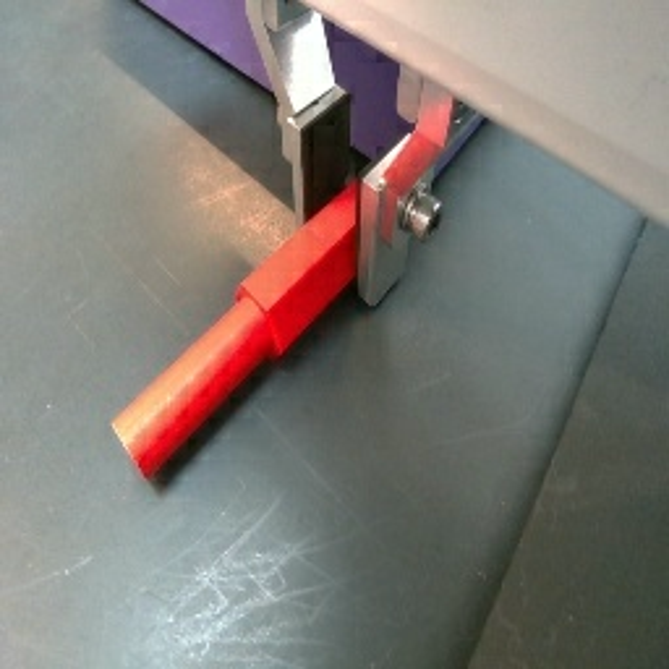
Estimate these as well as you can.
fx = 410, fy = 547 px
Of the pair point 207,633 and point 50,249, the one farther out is point 50,249.
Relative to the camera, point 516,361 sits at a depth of 0.14 m.
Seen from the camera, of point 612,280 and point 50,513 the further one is point 612,280.
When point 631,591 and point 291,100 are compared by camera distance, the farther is point 291,100.
